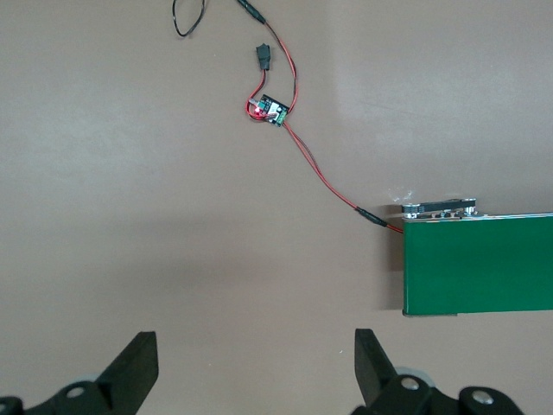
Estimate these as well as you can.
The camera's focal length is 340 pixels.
Query: For the log: distance between the small circuit board seen at (274, 109) and the point at (475, 16)? Round it. Answer in a sentence.
Result: I'd say 0.34 m.
Query: Depth estimate for the point at (466, 207), please. Round it. Tell me briefly.
Result: 0.53 m.
Query: Depth to the long dark-green conveyor belt seen at (479, 264), please. Round it. Tell me briefly.
Result: About 0.51 m.
Query: The point at (375, 162) — depth? Round it. Tell me briefly.
Result: Maybe 0.56 m.
Query: How distant is the point at (376, 242) from the long dark-green conveyor belt seen at (479, 264)? Round it. Tell me briefly.
Result: Roughly 0.16 m in a straight line.
Query: Range to the small circuit board seen at (274, 109)? Round it. Tell me briefly.
Result: About 0.54 m.
Query: How far off is the point at (133, 272) from whoever took this picture? Round it. Tell me briefly.
Result: Approximately 0.61 m.
